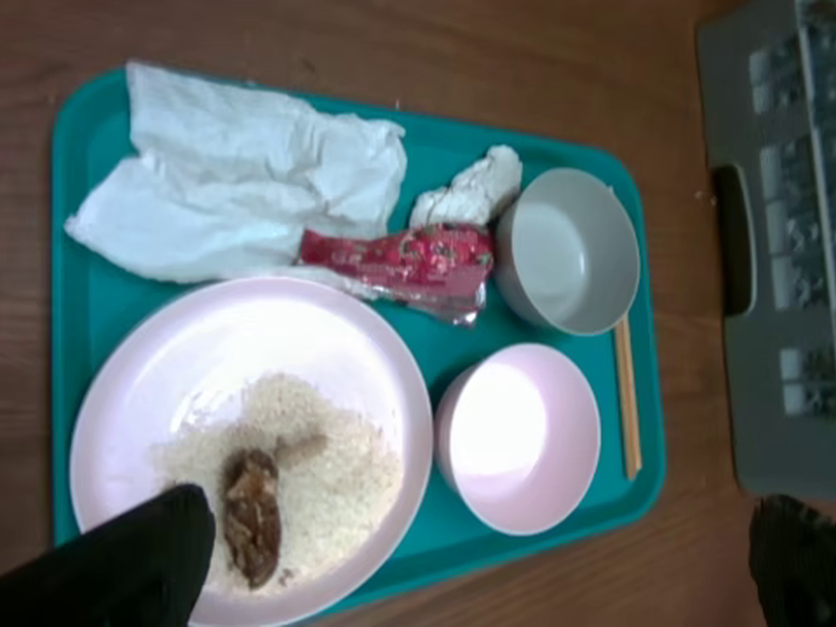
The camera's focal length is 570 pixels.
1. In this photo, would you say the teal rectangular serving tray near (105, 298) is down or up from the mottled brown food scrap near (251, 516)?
Up
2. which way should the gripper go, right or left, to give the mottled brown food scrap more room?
Right
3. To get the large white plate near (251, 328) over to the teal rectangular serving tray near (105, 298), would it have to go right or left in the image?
Left
